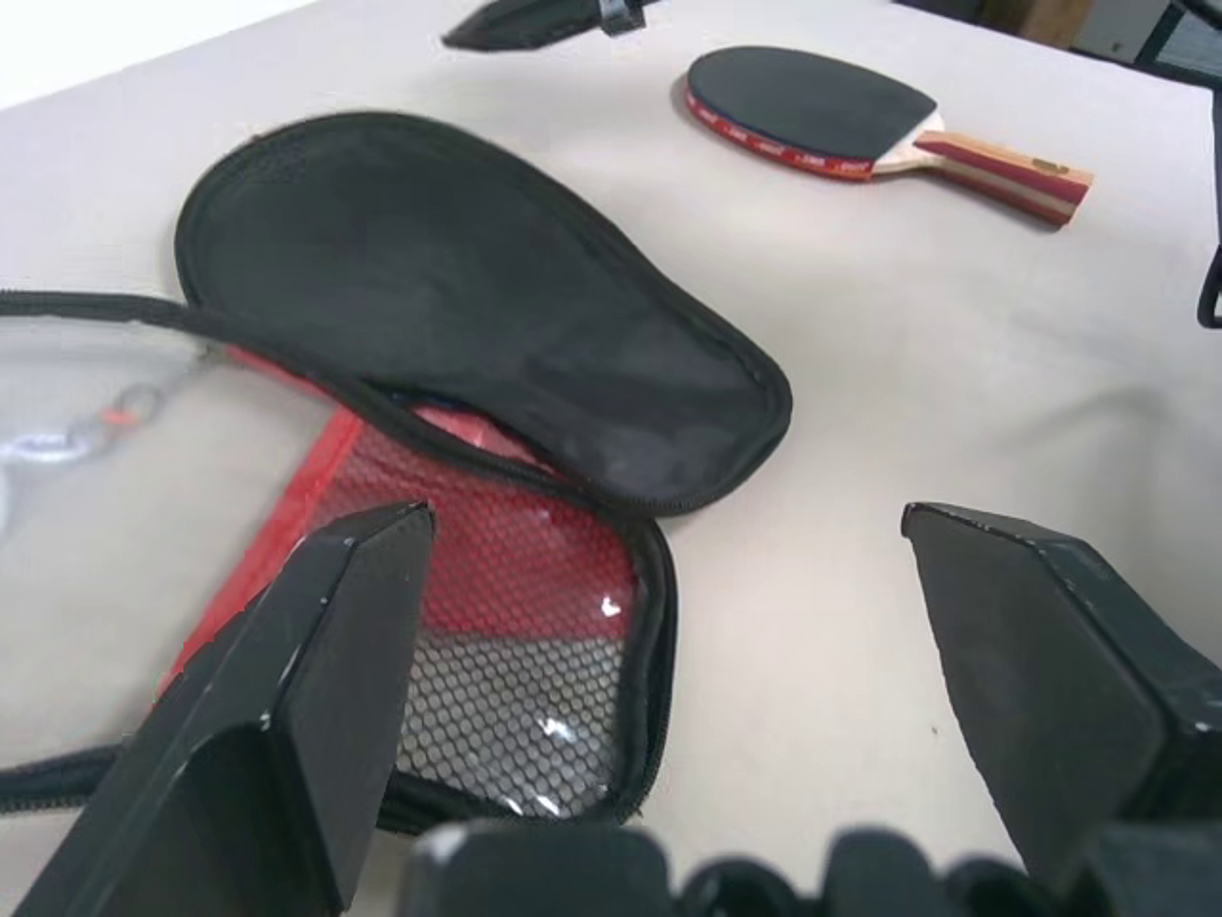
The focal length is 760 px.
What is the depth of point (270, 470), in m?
0.259
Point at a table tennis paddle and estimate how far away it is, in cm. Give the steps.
Location: (825, 115)
Endpoints: (688, 81), (1092, 182)
Span in pixels = √((1092 - 688)² + (182 - 81)²) = 416 px
Real span ≈ 24.9 cm
Depth = focal length × real span / span in pixels = 760 × 24.9 / 416 = 45.5 cm
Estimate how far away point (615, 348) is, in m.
0.311
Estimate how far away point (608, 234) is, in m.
0.359
